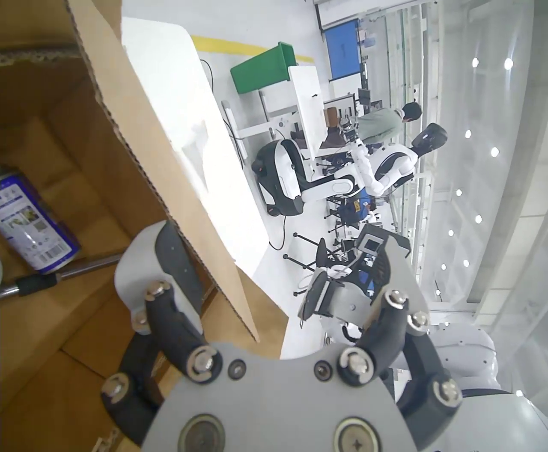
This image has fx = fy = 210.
The surface at 442,189 is at a depth of 5.7 m.
The surface at 216,43 is at a depth of 1.5 m.
The surface at 452,292 is at a depth of 6.1 m.
